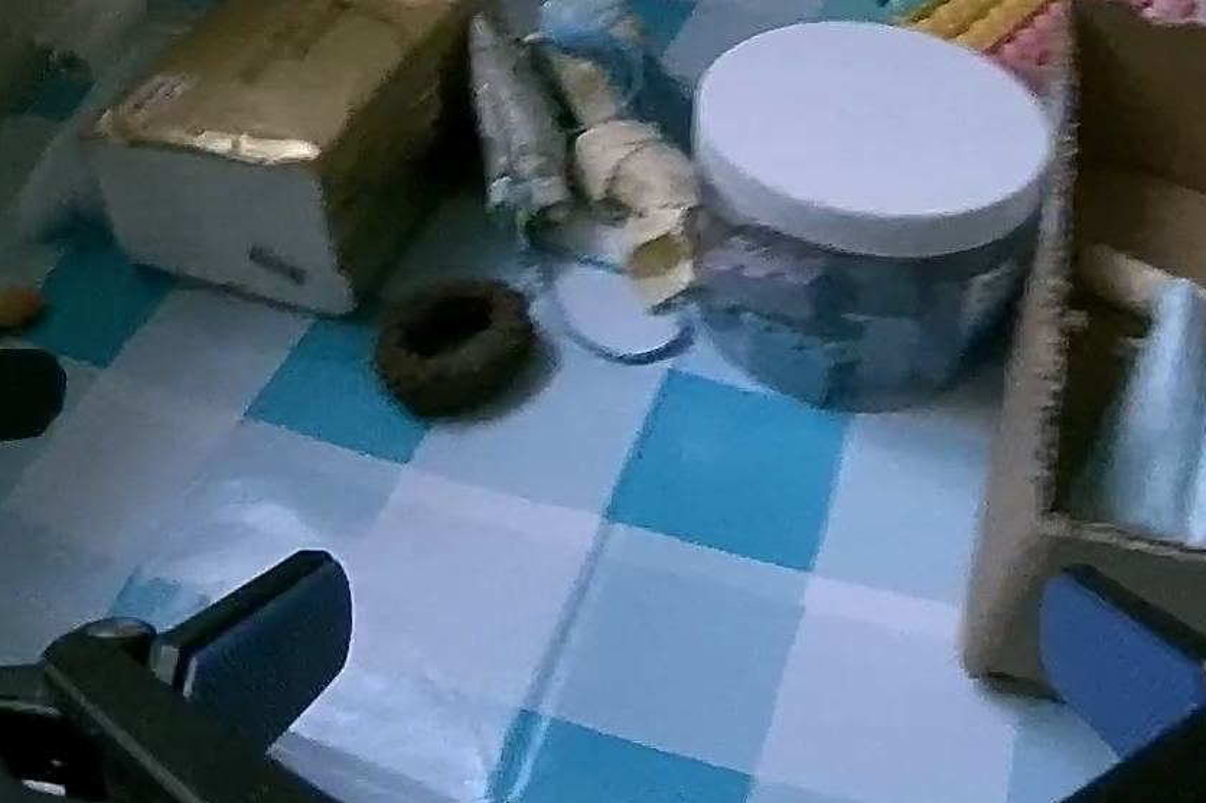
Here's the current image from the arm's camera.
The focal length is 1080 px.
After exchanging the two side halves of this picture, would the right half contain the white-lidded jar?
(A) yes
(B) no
B

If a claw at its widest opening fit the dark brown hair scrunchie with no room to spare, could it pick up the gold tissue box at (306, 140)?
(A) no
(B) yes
A

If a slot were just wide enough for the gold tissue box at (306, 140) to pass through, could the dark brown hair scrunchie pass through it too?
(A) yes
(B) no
A

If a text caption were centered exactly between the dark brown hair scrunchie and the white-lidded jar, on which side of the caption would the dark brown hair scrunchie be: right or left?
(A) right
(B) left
B

